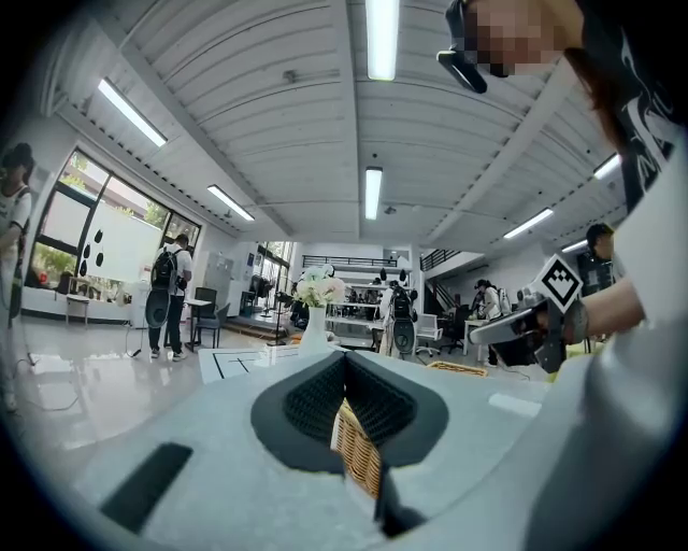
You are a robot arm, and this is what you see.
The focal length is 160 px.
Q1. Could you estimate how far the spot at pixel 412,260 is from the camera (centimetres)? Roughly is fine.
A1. 407cm.

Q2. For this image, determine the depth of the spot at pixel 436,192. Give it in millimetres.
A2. 2446mm.

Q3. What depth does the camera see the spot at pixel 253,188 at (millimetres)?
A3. 2675mm.

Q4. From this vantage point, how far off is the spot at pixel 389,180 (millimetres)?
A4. 2361mm.

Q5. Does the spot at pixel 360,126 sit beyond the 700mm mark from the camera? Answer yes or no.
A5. Yes.

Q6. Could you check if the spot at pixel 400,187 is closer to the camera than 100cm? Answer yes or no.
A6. No.

